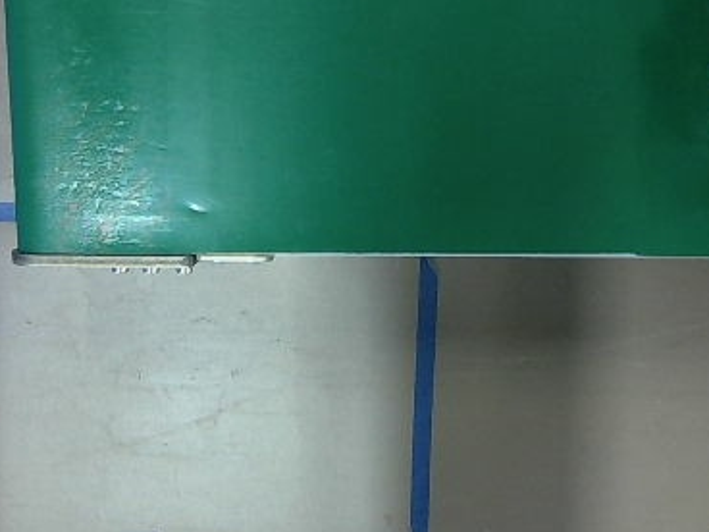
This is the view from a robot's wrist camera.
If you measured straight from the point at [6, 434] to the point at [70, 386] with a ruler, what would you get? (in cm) 4.4 centimeters
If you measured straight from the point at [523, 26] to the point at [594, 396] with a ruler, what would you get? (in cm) 20.6 centimeters
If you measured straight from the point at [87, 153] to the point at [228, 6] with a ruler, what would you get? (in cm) 8.7 centimeters
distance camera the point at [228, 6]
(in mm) 373 millimeters
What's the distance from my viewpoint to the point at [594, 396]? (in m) 0.474 meters
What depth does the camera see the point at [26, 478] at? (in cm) 48.5 centimeters
